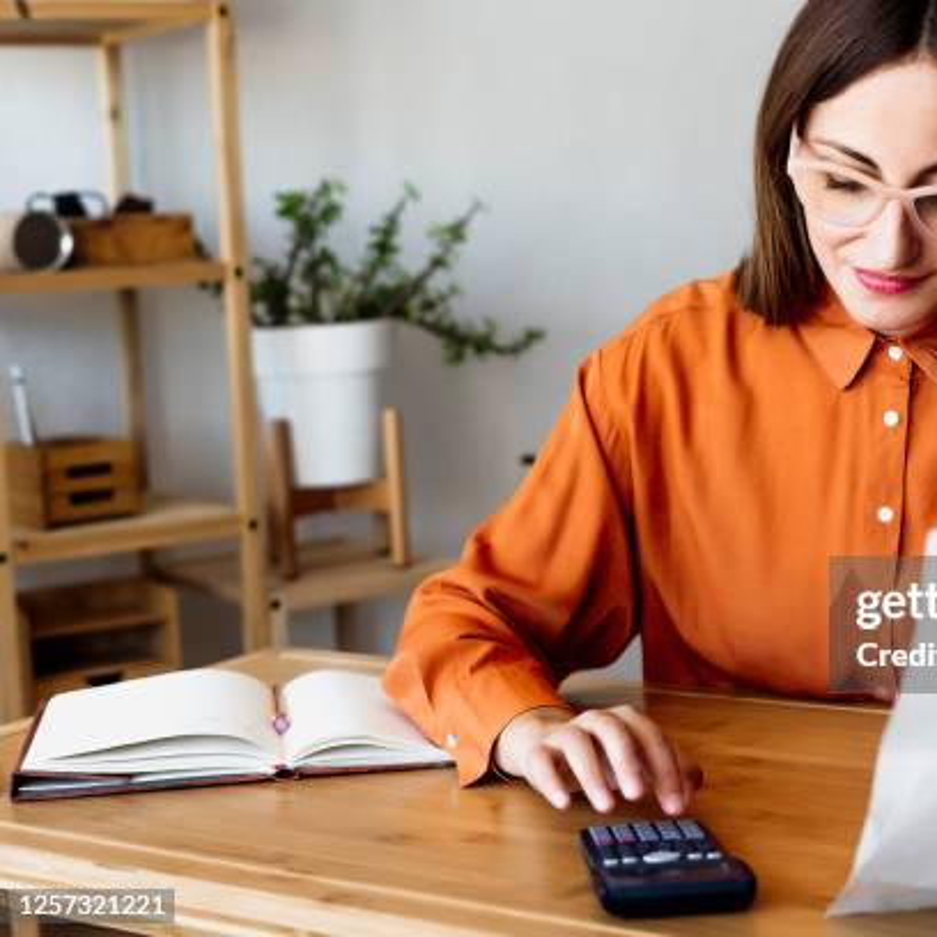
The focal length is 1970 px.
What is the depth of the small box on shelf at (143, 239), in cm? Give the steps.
Edges: (73, 242), (197, 237)
Physical size ≈ 18.2 cm
Size in the image = √((197 − 73)² + (242 − 237)²) = 124 px
Distance = focal length × physical size ÷ size in the image = 1970 × 18.2 ÷ 124 = 289.1 cm
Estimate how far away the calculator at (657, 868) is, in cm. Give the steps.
Edges: (590, 880), (752, 870)
Physical size ≈ 9.0 cm
Size in the image = √((752 − 590)² + (880 − 870)²) = 162 px
Distance = focal length × physical size ÷ size in the image = 1970 × 9.0 ÷ 162 = 109.4 cm
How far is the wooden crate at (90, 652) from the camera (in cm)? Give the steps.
Edges: (23, 651), (180, 628)
Physical size ≈ 24.3 cm
Size in the image = √((180 − 23)² + (651 − 628)²) = 159 px
Distance = focal length × physical size ÷ size in the image = 1970 × 24.3 ÷ 159 = 301.1 cm
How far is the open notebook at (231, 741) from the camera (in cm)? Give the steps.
Edges: (11, 791), (448, 754)
Physical size ≈ 31.0 cm
Size in the image = √((448 − 11)² + (791 − 754)²) = 439 px
Distance = focal length × physical size ÷ size in the image = 1970 × 31.0 ÷ 439 = 139.1 cm
